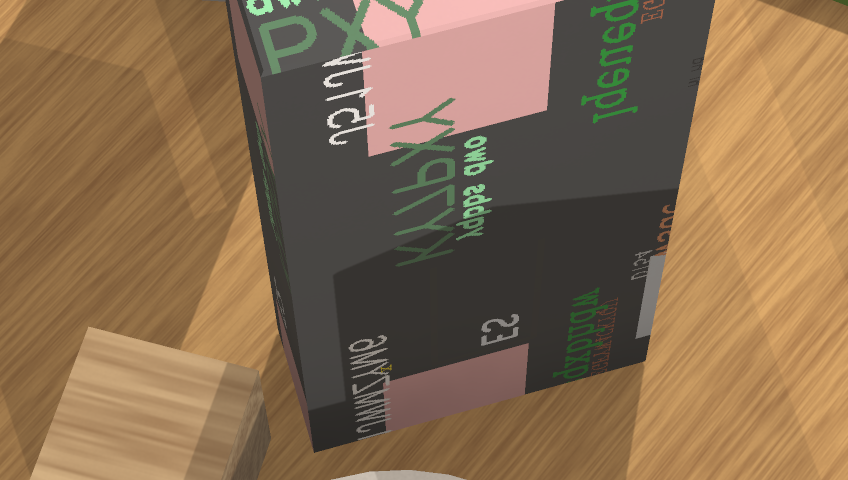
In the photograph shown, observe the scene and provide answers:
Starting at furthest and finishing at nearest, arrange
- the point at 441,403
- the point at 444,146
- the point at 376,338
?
the point at 441,403, the point at 376,338, the point at 444,146

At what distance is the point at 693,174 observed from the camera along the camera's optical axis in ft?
1.96

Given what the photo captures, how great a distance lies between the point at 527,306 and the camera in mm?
522

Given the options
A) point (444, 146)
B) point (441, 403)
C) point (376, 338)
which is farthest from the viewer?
point (441, 403)

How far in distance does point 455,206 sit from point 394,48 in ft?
0.22

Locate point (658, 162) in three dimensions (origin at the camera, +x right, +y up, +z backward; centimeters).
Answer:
(5.0, 1.6, -47.6)

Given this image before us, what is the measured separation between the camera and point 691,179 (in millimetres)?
597

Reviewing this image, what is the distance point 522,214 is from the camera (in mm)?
479

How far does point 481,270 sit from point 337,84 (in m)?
0.10

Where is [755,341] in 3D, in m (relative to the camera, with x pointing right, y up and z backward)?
(0.085, -0.026, -0.576)

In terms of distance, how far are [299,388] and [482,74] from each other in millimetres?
149

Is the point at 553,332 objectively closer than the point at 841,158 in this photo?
Yes

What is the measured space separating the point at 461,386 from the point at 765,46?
0.454 feet

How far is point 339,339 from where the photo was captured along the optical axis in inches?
19.99

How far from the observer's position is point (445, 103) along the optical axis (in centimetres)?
42.8

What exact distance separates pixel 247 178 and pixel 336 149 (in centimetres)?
17.0

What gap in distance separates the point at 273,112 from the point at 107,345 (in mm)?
135

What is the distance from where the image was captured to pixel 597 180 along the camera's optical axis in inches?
18.72

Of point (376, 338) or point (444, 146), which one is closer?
point (444, 146)

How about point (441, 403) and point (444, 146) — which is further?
point (441, 403)

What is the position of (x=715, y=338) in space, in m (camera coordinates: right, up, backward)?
(0.075, -0.025, -0.576)

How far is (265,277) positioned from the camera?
23.04 inches

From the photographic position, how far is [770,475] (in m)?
0.56
